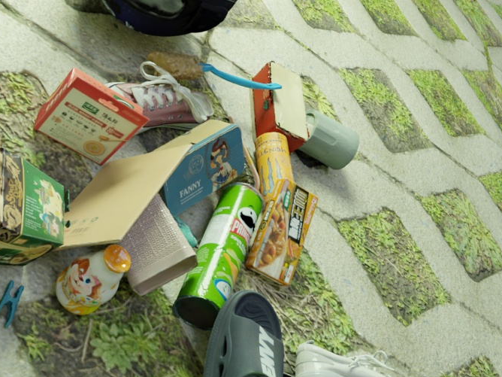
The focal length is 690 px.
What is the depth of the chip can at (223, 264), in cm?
99.2
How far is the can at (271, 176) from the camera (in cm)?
117.6
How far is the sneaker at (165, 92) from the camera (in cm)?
106.9
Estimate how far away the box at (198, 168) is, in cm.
100.9
